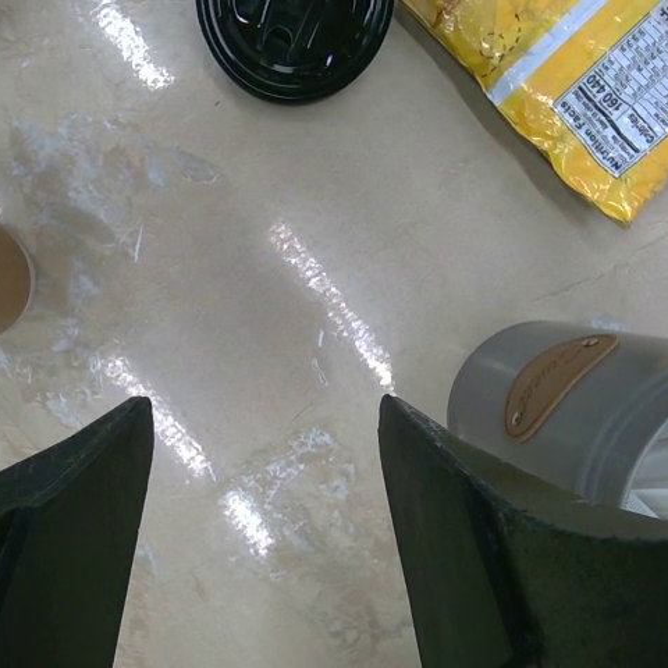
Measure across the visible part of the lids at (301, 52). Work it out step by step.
True size ≈ 8.0 cm
Edges: (210, 52), (376, 52)
Size in the image = 376 - 210 = 166 px
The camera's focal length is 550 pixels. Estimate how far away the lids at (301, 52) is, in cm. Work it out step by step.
Depth = focal length × true size / size in the image = 550 × 8.0 / 166 = 26.5 cm
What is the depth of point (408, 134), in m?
0.297
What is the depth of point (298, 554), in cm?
32.2
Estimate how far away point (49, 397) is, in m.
0.314
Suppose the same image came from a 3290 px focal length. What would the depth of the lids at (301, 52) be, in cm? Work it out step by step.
Depth = focal length × true size / size in the image = 3290 × 8.0 / 166 = 158.6 cm
